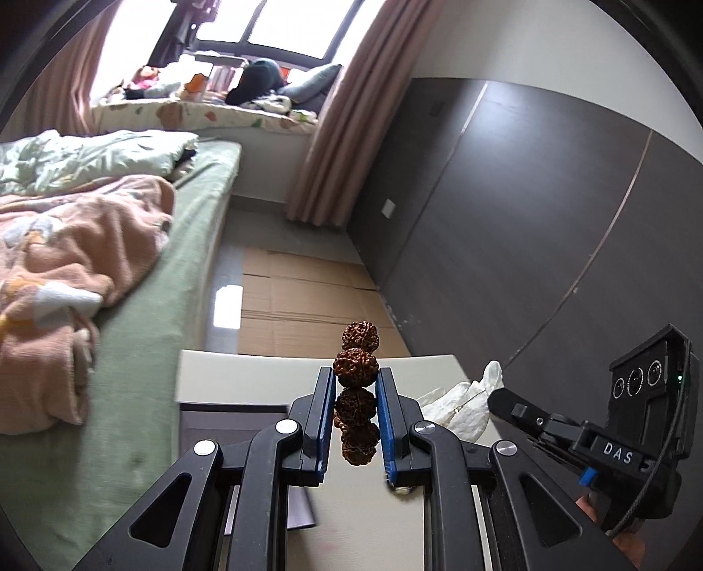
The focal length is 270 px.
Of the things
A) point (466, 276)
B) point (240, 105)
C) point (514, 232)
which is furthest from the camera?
point (240, 105)

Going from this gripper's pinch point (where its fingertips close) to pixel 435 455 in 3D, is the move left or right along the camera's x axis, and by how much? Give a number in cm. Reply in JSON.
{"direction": "right", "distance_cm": 2.4}

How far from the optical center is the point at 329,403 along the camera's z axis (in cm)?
9.6

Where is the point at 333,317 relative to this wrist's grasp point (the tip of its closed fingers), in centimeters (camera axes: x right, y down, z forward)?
(-8.3, 1.5, 99.9)

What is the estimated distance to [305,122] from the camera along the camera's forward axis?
130.9 cm

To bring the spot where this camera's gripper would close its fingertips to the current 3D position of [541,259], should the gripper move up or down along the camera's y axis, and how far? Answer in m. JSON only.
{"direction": "up", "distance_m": 0.163}

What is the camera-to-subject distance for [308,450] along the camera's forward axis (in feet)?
0.243

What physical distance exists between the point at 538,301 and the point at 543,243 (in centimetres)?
16.5

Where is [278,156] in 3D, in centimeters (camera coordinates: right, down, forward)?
(-45.4, -89.8, 141.1)

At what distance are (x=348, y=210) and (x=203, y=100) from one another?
121.3cm

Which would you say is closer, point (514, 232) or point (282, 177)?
point (514, 232)

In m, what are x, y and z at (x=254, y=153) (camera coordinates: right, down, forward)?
(-0.589, -0.906, 1.348)

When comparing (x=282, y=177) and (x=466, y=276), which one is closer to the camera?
(x=466, y=276)

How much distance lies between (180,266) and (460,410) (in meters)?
0.456

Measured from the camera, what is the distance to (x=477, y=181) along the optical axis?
84.2 centimetres

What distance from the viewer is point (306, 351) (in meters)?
0.941

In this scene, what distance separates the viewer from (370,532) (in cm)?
20.1

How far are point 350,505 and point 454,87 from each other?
1.506m

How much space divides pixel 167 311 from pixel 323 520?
0.326 m

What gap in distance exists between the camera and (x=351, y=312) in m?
1.194

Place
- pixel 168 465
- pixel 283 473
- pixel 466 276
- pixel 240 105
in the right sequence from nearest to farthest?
pixel 283 473, pixel 168 465, pixel 466 276, pixel 240 105

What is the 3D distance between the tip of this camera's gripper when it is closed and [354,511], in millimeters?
195

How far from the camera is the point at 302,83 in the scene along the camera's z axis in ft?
4.389

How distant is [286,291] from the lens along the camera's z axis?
1.142m

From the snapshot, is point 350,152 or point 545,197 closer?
point 545,197

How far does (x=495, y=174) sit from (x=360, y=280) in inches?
34.10

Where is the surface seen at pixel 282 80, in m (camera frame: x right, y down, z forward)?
(-0.534, -1.696, 1.456)
